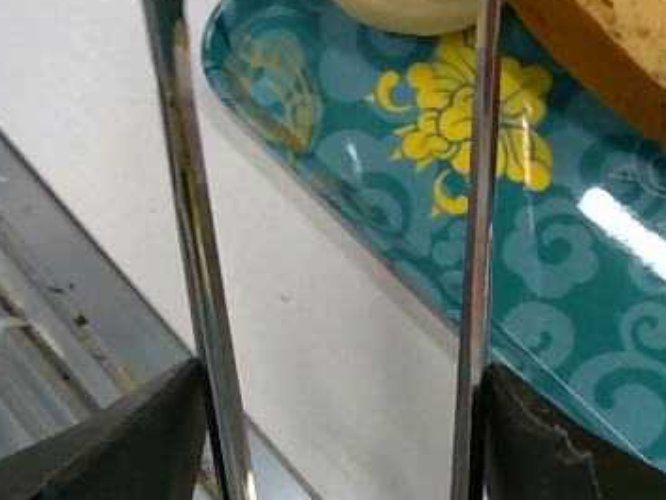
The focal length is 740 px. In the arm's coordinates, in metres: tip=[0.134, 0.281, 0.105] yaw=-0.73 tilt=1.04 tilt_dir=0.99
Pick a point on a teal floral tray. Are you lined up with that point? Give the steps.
Teal floral tray: pixel (655, 306)
Where the gripper would land if it went straight down: (423, 389)
Gap right in the picture: about 0.070 m
Gap up in the picture: about 0.024 m
Picture right, in the arm's axes = (cos(yaw), sin(yaw)) = (cos(-0.73), sin(-0.73)) = (0.745, -0.667)
Picture up, in the arm's axes = (-sin(yaw), cos(yaw)) = (0.667, 0.745)
Move = gap right * picture right + gap up * picture up = 0.070 * (0.745, -0.667) + 0.024 * (0.667, 0.745) = (0.068, -0.029) m
Target = tip + move = (0.134, 0.281) + (0.068, -0.029) = (0.202, 0.252) m
Length of the move = sqrt(0.068^2 + (-0.029)^2) = 0.074 m
Lined up (within 0.02 m)? 0.074 >= 0.02, so no
